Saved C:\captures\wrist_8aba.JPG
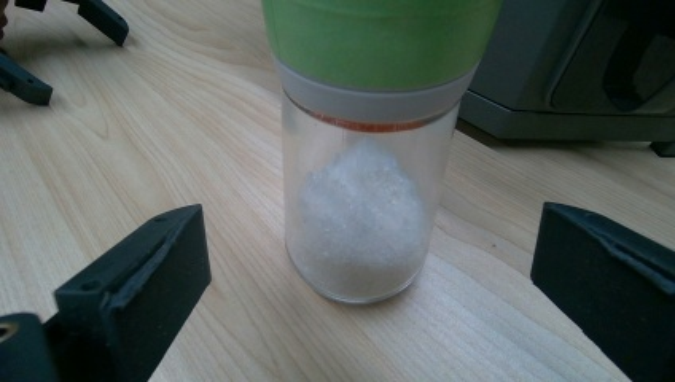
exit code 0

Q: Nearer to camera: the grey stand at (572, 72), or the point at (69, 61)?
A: The grey stand at (572, 72), by the look of it.
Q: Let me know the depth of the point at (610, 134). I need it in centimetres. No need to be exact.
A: It's roughly 21 centimeters from the lens.
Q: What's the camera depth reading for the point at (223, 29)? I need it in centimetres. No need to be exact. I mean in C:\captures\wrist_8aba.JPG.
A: Depth: 28 centimeters.
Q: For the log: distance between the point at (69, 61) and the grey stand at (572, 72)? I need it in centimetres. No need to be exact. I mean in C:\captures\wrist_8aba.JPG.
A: It's about 33 centimeters.
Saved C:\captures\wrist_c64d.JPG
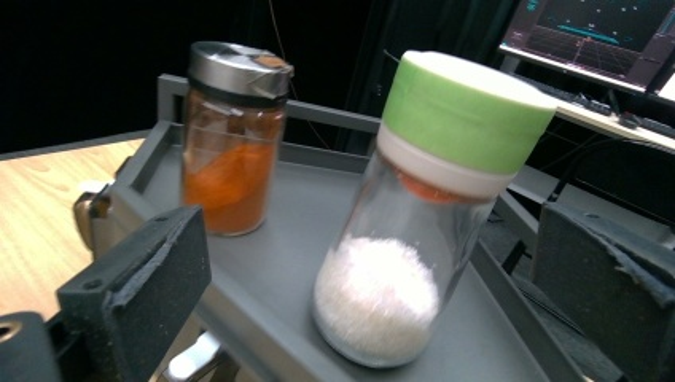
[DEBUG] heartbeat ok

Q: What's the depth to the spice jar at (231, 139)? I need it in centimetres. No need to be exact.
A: I'd estimate 21 centimeters.
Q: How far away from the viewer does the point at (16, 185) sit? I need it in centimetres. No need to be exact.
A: 33 centimeters or so.
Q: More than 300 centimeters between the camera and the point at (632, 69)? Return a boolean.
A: False
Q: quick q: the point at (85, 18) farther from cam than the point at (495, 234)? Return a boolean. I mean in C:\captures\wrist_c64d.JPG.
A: False
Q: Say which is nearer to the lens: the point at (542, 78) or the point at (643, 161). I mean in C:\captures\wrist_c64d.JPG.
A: That's the point at (643, 161).
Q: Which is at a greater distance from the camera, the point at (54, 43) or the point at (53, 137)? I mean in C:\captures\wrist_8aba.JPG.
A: It's the point at (54, 43).
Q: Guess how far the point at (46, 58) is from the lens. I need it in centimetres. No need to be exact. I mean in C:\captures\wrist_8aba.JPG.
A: Maybe 26 centimeters.
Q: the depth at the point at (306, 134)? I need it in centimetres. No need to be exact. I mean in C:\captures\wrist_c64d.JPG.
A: Close to 179 centimeters.
